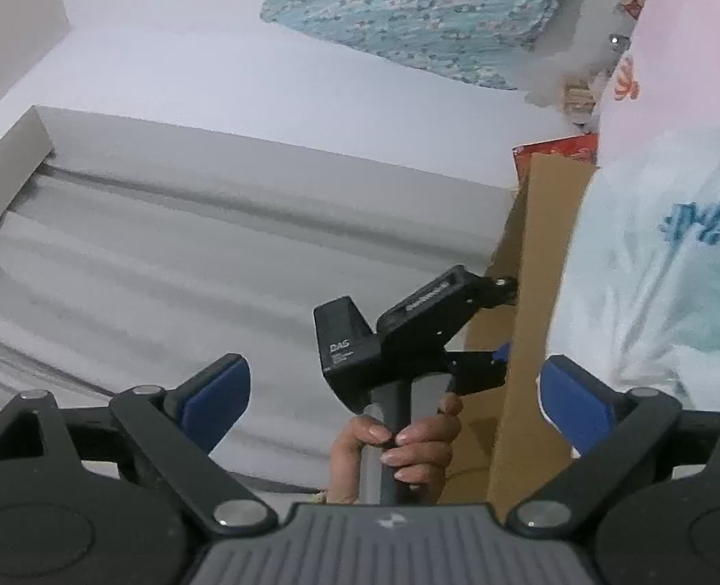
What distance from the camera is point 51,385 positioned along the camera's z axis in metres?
1.606

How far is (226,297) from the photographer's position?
1761 mm

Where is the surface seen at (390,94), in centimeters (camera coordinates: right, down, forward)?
(10.8, -73.5, 181.8)

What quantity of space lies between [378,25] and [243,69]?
0.587 m

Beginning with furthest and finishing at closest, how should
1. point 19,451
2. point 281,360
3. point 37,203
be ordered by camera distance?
point 37,203, point 281,360, point 19,451

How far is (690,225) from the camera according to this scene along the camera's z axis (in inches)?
6.99

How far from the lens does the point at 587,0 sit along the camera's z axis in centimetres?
143.8

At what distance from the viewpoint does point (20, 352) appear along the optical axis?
1.640 meters

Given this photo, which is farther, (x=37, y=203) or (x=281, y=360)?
(x=37, y=203)

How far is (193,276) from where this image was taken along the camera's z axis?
5.923ft

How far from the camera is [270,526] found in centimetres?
6.0

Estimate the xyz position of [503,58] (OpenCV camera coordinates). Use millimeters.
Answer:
(534, -875, 1737)

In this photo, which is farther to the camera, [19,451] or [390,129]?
[390,129]

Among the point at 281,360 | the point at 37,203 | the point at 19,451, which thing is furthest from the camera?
the point at 37,203

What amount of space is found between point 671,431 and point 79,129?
244.9cm

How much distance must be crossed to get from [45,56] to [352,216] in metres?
1.976

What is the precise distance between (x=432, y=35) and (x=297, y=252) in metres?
0.956

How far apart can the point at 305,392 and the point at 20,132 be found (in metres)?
1.837

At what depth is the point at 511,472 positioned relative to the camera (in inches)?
11.45

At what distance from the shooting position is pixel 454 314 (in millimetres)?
341

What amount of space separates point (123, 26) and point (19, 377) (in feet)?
5.726

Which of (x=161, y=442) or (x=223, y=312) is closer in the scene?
(x=161, y=442)

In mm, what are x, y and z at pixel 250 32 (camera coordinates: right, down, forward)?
(-496, -1120, 2007)
